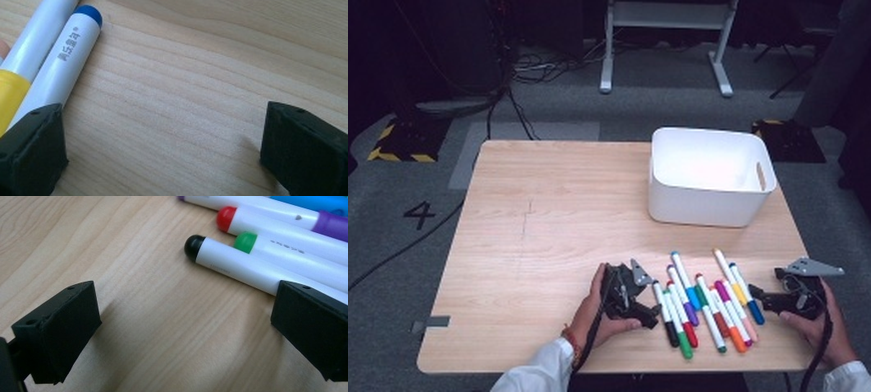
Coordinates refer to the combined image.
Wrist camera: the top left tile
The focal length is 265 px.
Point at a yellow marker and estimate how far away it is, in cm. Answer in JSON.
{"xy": [5, 99], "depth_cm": 9.4}
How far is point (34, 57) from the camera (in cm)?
11.2
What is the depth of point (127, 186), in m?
0.097
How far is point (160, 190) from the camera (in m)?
0.096
